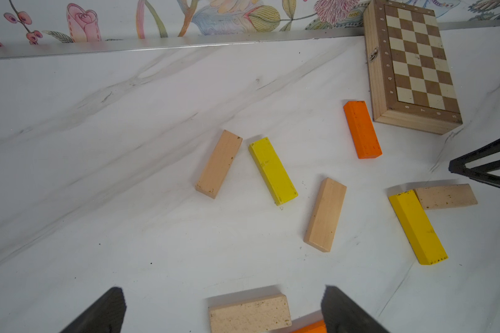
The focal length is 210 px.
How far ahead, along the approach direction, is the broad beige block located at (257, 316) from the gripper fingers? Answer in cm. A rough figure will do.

8cm more.

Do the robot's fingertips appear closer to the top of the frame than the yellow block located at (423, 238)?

No.

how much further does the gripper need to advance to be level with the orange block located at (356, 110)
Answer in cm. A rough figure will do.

Something like 27cm.

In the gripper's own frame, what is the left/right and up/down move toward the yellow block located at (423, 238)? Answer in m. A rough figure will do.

Aligning the claw with the yellow block located at (423, 238) in gripper coordinates takes 0.26m to the right and 0.10m down.

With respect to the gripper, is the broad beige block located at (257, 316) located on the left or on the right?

For the broad beige block located at (257, 316), it's right.

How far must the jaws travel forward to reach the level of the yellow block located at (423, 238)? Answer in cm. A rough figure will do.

About 15cm.

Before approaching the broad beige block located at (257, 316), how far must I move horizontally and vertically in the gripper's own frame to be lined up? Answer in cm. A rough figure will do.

The alignment correction needed for the broad beige block located at (257, 316) in the tool frame is 4cm to the right and 14cm down.

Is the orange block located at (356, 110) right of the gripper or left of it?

Right.

